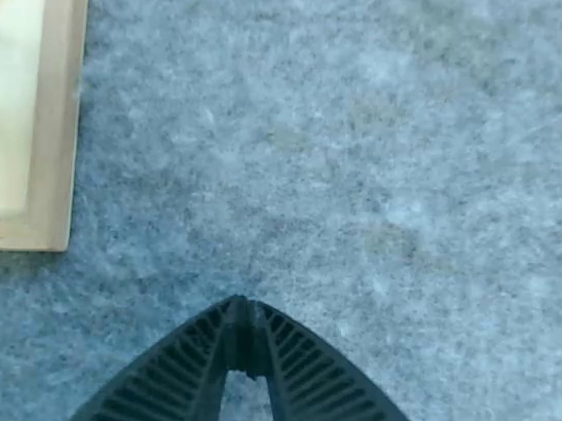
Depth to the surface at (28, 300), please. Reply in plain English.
Depth: 139 millimeters.

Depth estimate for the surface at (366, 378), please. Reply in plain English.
The depth is 93 millimeters.

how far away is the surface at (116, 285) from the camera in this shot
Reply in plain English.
It's roughly 137 millimeters from the lens.

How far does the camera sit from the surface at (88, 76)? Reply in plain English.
Estimated at 148 millimeters.

